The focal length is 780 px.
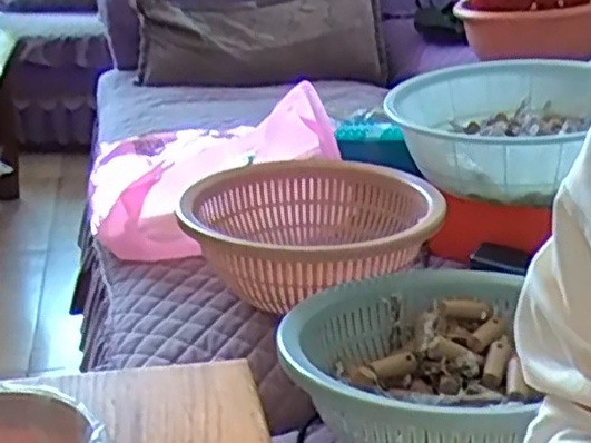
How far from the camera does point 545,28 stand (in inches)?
58.60

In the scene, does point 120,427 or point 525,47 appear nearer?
point 120,427

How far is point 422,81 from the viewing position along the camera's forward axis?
1024mm

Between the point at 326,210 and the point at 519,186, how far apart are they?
23.1 centimetres

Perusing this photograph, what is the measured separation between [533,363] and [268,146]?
712mm

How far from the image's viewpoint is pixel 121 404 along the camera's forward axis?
556mm

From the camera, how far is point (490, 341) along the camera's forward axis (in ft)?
2.298

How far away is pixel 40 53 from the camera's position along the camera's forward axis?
204.5 centimetres

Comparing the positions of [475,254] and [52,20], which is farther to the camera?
[52,20]

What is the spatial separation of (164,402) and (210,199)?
35.5cm

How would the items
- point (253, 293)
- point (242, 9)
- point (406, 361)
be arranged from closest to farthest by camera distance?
point (406, 361) < point (253, 293) < point (242, 9)

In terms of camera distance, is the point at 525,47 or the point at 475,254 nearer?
the point at 475,254

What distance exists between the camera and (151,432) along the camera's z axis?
52.9 cm

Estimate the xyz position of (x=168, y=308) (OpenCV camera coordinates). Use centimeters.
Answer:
(-13.9, 9.5, 85.9)

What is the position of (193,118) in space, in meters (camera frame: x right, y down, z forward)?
(-0.199, -0.200, 1.528)

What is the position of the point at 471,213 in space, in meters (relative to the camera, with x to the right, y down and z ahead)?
(0.202, -0.010, 0.894)

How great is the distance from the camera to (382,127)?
1.056m

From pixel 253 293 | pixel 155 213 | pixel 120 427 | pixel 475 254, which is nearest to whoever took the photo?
pixel 120 427

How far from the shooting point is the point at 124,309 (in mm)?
883

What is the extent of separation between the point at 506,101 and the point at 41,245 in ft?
4.147

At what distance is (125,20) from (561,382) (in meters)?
1.583

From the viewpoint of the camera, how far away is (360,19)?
1.872 m

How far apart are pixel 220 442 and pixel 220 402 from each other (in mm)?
46
